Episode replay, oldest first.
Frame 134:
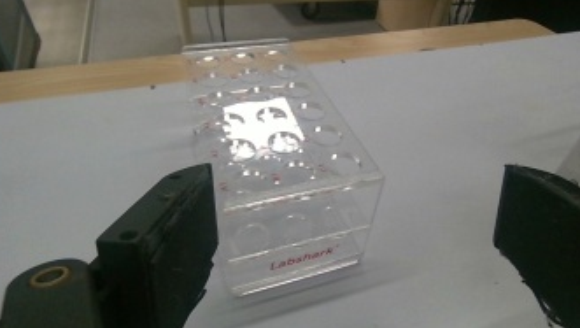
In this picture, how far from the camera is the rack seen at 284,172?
18.4 cm

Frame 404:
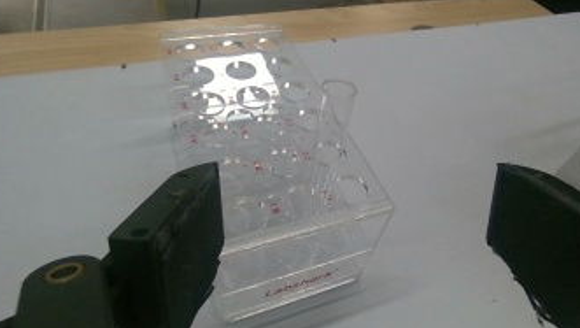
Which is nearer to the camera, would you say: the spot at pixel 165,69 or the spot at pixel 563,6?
the spot at pixel 165,69

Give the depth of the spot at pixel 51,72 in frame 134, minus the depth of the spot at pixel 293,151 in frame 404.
23.8 cm

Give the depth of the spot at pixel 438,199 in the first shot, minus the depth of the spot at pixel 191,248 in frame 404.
19.3 cm

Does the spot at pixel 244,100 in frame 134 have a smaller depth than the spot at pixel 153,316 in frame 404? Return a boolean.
false

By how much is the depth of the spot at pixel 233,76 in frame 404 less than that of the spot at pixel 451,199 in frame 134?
5.2 cm

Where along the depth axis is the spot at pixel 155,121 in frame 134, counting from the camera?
32.9 cm

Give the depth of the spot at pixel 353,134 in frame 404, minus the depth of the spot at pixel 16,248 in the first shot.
7.0 cm

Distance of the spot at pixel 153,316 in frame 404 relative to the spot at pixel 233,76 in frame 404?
17.0 cm

